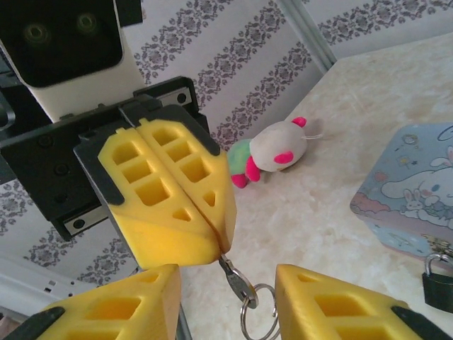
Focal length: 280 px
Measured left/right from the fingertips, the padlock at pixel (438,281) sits 0.185m right.
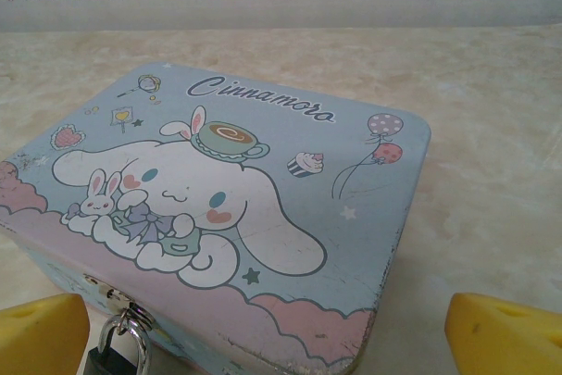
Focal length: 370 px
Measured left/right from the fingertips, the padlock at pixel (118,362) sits 0.061m left.
